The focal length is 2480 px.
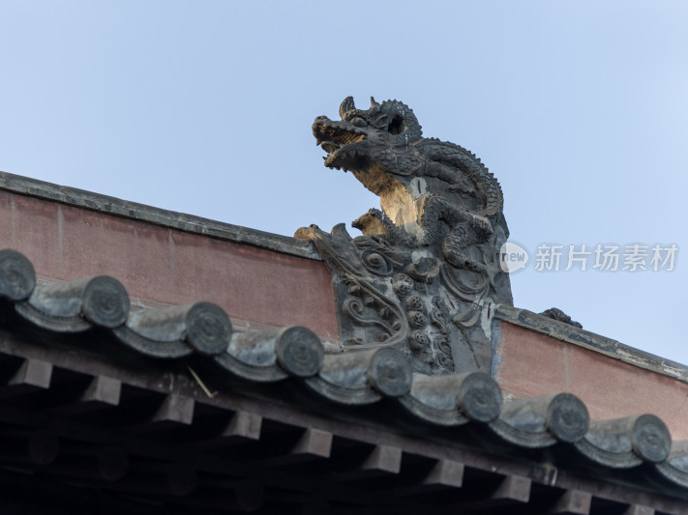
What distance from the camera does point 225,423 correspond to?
10094 millimetres

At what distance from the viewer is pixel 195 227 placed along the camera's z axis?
13.3 m

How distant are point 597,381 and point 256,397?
569 centimetres

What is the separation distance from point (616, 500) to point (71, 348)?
3466 mm

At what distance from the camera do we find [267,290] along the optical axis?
13.5 metres

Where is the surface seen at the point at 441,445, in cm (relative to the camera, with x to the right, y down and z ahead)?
(43, 82, 1081)

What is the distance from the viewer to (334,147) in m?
15.1

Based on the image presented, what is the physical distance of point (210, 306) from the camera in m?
9.47

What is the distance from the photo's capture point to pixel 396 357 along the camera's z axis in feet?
33.3

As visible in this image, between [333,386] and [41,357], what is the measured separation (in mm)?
1318

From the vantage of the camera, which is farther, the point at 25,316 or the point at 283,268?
the point at 283,268

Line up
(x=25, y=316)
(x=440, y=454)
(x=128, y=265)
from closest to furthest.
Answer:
(x=25, y=316)
(x=440, y=454)
(x=128, y=265)

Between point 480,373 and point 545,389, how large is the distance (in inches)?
174

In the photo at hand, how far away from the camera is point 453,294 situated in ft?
48.1

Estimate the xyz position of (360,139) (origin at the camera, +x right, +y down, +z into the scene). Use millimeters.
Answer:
(100, -717, 15096)

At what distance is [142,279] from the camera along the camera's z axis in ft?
42.2

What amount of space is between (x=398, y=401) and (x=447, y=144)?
5477mm

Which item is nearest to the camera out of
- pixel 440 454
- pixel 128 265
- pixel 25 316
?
pixel 25 316

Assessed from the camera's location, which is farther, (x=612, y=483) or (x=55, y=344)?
(x=612, y=483)

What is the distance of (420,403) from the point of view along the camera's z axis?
1034 centimetres

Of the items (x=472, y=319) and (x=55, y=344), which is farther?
(x=472, y=319)

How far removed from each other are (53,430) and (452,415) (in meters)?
1.66

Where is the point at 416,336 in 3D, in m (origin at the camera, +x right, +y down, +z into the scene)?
(0.41, 0.45, 13.98)
